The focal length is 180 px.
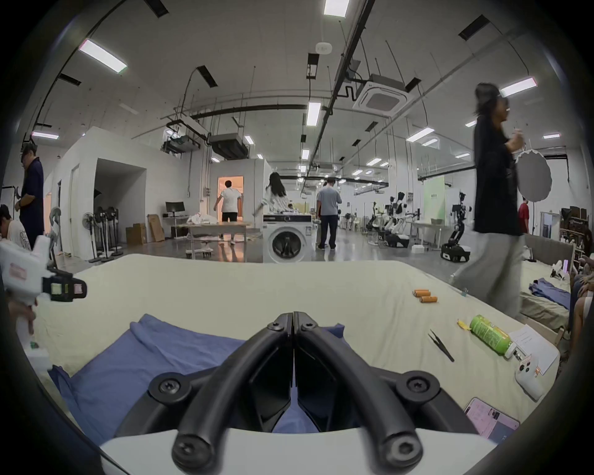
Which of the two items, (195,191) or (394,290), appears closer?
(394,290)

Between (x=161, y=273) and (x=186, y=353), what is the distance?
2.084 feet

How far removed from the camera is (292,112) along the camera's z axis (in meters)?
6.102

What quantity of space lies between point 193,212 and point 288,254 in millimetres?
5506

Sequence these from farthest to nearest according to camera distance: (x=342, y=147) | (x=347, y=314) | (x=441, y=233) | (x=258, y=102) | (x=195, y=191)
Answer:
(x=342, y=147), (x=195, y=191), (x=258, y=102), (x=441, y=233), (x=347, y=314)

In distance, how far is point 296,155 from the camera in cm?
832.2

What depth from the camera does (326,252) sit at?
3897 millimetres

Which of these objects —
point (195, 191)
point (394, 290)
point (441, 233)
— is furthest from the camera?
point (195, 191)

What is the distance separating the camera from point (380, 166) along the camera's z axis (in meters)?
7.665

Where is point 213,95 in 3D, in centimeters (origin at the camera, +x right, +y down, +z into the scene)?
(-298.4, -506.5, 442.9)

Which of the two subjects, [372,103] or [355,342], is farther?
[372,103]

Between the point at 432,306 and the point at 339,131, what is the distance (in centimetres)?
909.1

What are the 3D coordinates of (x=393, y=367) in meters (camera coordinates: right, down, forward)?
(0.194, 0.261, 0.256)

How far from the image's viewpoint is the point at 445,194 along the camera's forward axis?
3.589 m

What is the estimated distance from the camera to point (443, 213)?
12.082 feet

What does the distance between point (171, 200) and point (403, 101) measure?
7324 mm

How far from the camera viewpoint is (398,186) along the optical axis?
605.9 centimetres

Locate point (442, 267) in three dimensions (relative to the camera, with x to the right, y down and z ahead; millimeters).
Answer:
(2680, 547, 2501)

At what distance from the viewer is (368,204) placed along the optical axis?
7.869 meters

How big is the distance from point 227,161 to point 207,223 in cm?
558.6

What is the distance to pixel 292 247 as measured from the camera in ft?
7.480

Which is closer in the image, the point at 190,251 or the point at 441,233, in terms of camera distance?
the point at 190,251

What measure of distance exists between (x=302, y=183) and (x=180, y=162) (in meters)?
5.419
